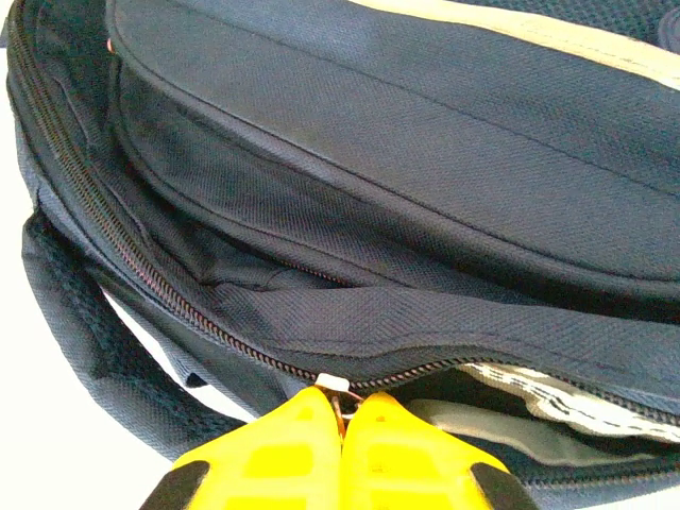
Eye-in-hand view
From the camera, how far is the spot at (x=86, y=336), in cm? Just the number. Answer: 11.6
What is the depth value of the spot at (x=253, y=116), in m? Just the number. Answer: 0.118
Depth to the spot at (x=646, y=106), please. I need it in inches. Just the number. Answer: 3.9
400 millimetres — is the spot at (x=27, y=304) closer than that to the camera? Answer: yes
